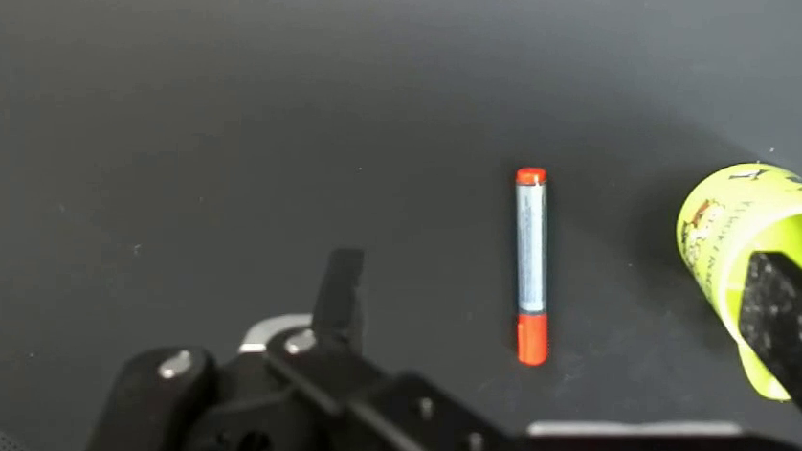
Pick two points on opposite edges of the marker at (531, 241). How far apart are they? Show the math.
Physical size: about 12.9 cm
Endpoints: (531, 168), (532, 364)
Size in the image = sqrt((532 - 531)^2 + (364 - 168)^2) = 196 px
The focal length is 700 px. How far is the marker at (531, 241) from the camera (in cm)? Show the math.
Distance = focal length * physical size / size in the image = 700 * 12.9 / 196 = 46.1 cm
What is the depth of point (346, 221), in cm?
46.2
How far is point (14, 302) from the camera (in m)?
0.51
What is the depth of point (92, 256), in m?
0.49
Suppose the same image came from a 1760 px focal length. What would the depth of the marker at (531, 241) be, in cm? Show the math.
Distance = focal length * physical size / size in the image = 1760 * 12.9 / 196 = 115.8 cm
